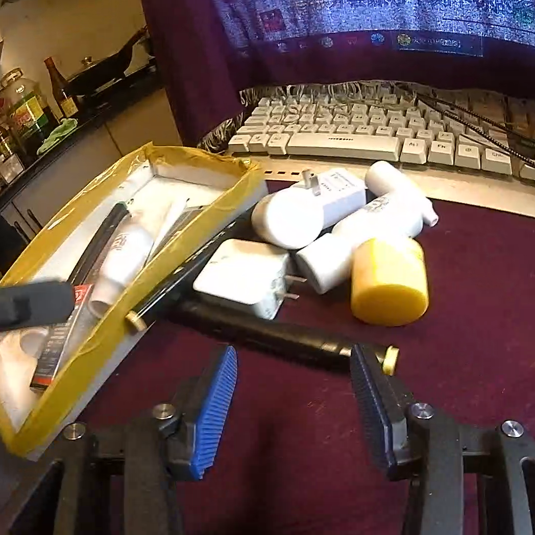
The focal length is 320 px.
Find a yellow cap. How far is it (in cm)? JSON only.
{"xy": [389, 282], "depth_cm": 14.0}
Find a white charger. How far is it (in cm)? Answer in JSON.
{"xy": [244, 276], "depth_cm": 18.3}
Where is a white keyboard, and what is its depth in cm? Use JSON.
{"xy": [384, 139], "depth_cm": 24.8}
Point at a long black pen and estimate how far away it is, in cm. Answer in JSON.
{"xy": [267, 333], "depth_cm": 16.5}
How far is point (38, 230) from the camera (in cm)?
69.7
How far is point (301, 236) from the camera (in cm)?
17.8
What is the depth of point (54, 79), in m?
0.66
